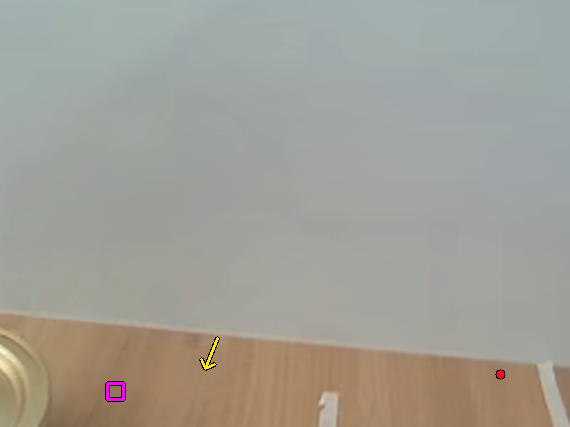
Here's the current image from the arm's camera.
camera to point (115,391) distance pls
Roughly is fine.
20 in

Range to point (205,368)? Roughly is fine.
21 in

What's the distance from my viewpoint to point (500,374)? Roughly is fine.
22 in

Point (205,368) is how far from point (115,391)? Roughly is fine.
3 in

